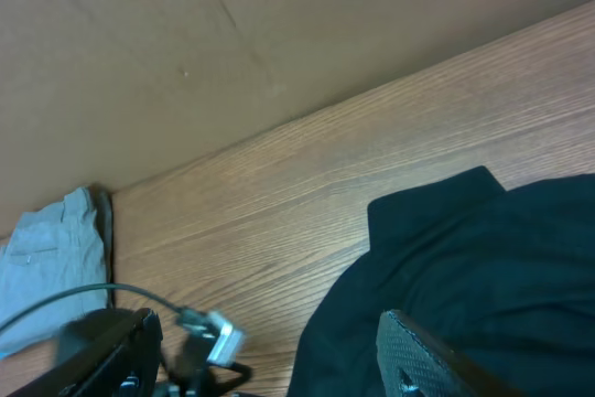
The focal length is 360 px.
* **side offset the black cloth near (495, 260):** Right by 26.1 centimeters.
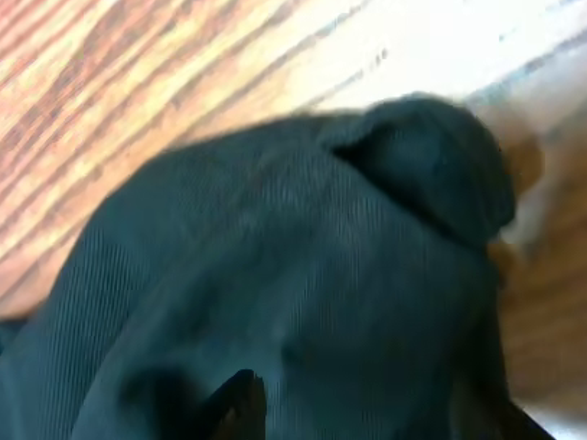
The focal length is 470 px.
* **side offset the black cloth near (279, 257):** Left by 1.6 centimeters.
